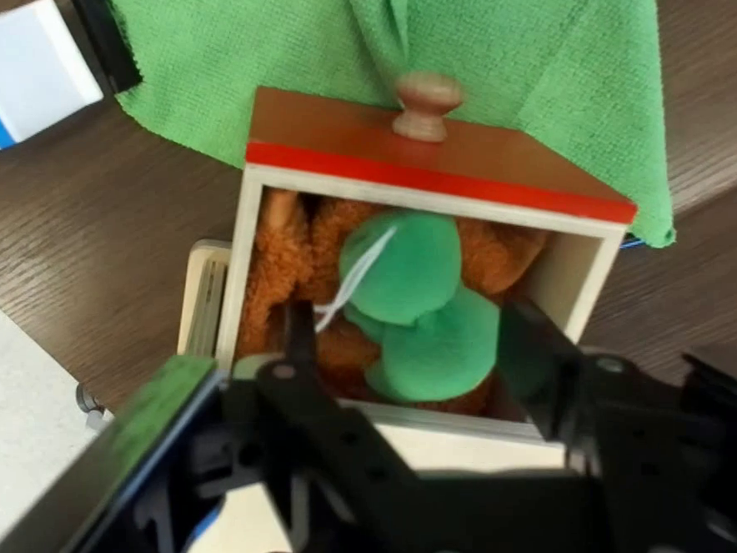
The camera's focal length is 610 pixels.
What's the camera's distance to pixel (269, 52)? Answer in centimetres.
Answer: Approximately 23.8 cm
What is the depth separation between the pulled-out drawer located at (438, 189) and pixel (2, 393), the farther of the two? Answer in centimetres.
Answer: Approximately 105.3 cm
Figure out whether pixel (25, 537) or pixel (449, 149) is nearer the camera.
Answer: Pixel (25, 537)
